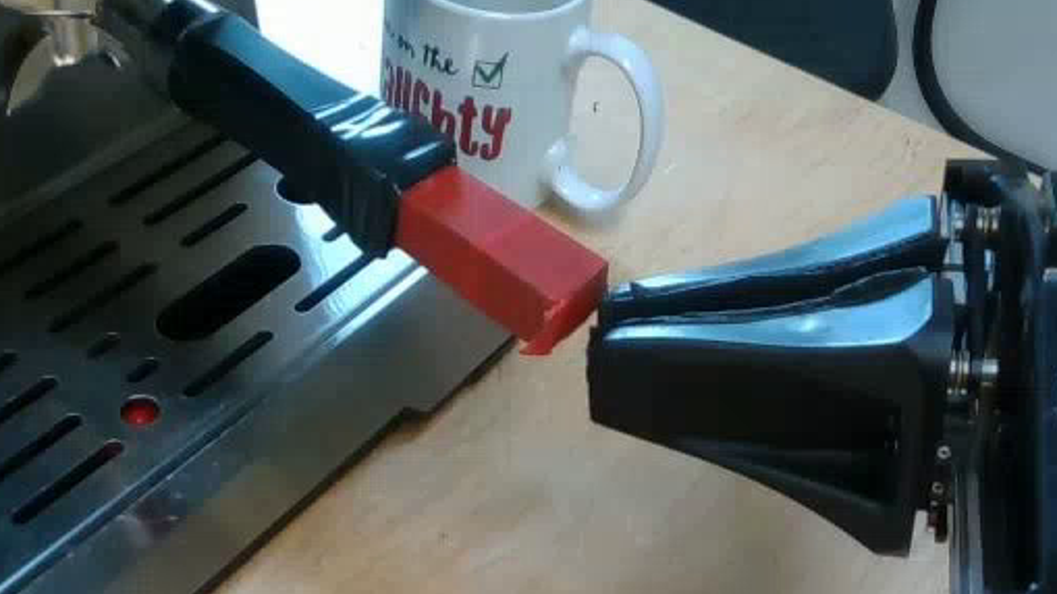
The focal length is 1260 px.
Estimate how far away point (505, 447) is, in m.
0.448
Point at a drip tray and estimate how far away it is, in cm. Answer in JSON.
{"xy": [111, 391], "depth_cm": 36.3}
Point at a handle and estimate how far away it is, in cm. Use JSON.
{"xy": [617, 48], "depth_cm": 48.1}
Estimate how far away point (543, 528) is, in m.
0.426
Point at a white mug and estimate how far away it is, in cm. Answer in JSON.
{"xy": [489, 38], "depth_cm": 46.6}
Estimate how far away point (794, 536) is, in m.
0.439
